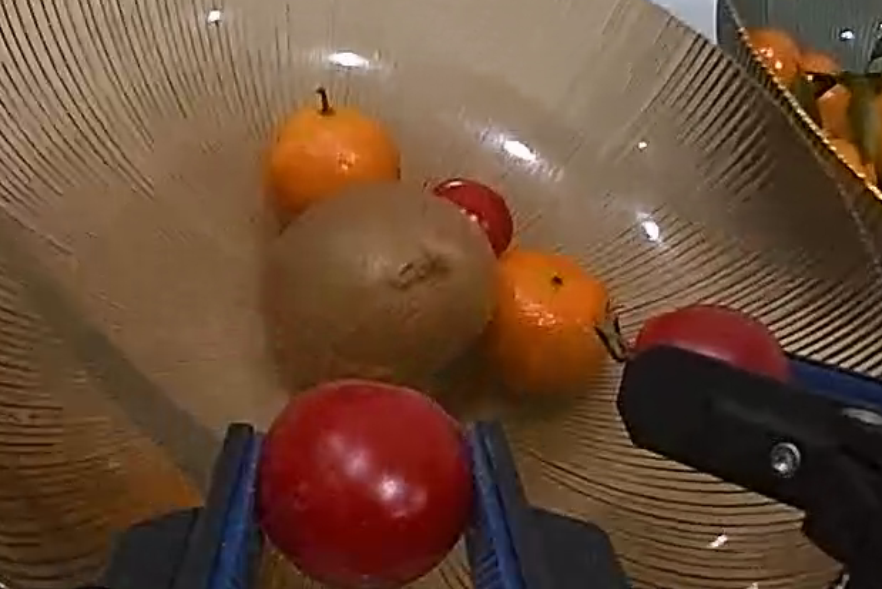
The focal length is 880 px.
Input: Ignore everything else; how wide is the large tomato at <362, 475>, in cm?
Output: I'd say 2.7 centimetres.
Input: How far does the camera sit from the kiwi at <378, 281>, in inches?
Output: Estimated at 8.0 inches.
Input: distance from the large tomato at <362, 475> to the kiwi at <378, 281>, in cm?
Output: Around 10.0 centimetres.
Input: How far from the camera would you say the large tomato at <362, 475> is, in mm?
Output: I'd estimate 105 millimetres.
